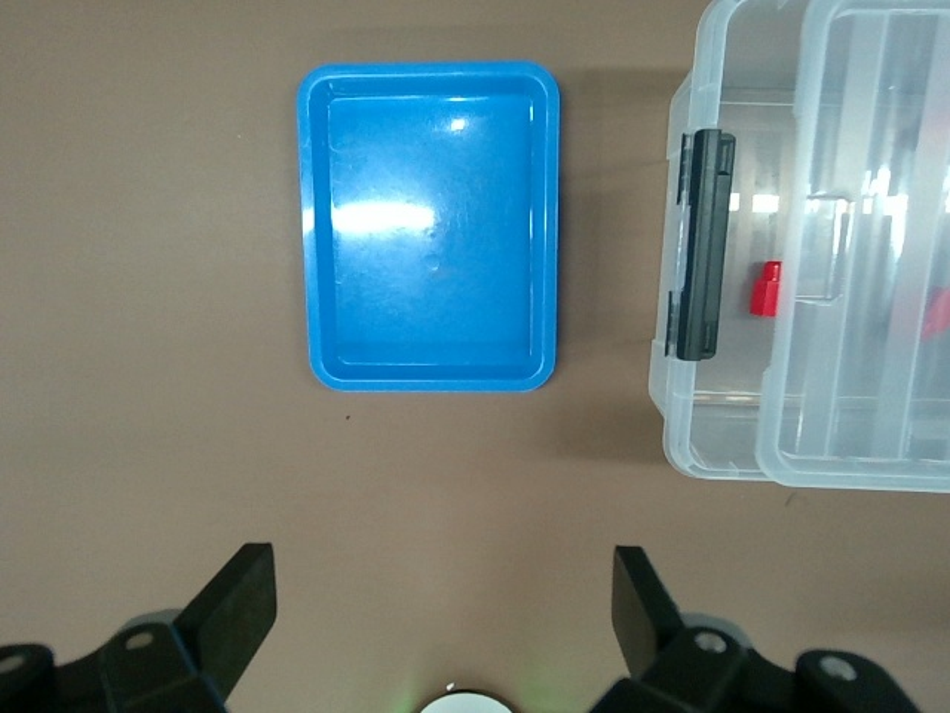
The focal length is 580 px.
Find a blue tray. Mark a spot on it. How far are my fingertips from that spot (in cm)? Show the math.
Where the fingertips would meet: at (443, 580), depth ~ 16.4 cm
Blue tray: at (431, 159), depth ~ 60.7 cm
Ahead = object depth - fingertip depth = 60.7 - 16.4 = 44.3 cm
Right of the fingertips ~ -4.1 cm
Down from the fingertips ~ -27.7 cm
Distance = sqrt(ahead**2 + right**2 + down**2) = sqrt(44.3**2 + (-4.1)**2 + (-27.7)**2) = 52.4 cm
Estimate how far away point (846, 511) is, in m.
0.667
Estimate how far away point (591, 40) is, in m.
0.583
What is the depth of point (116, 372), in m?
0.659
